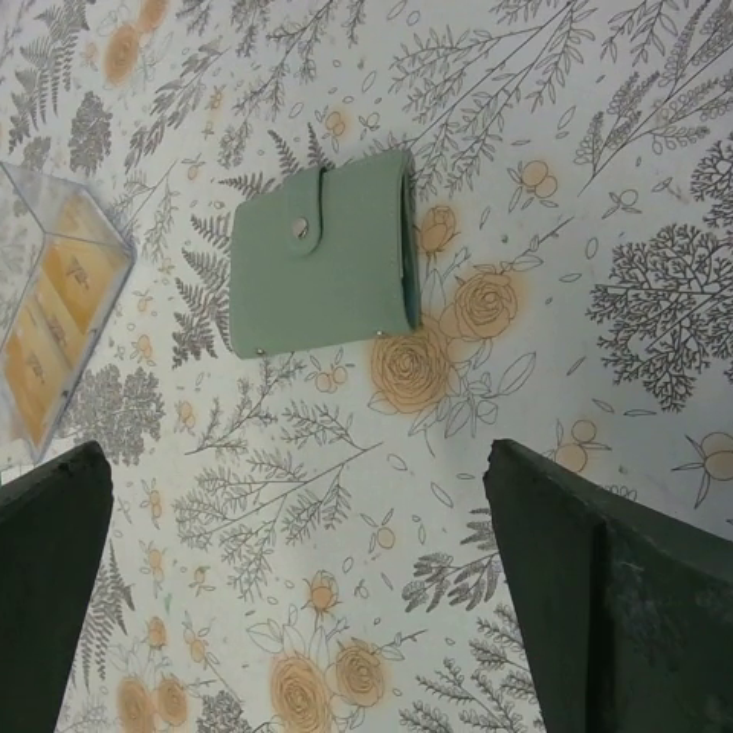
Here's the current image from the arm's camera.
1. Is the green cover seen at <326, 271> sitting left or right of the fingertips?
From what I can see, right.
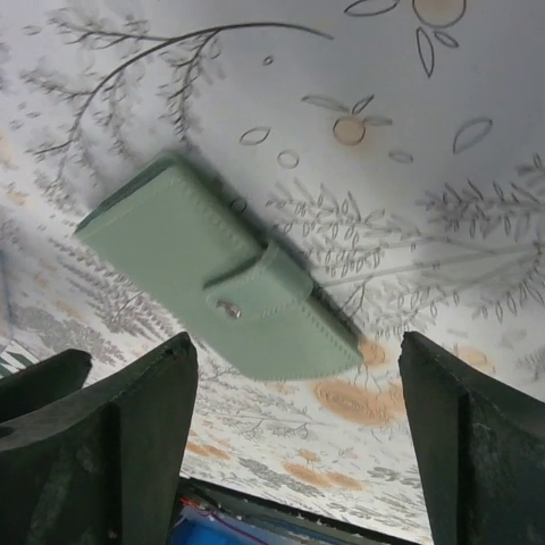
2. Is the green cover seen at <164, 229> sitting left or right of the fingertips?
From what I can see, left.
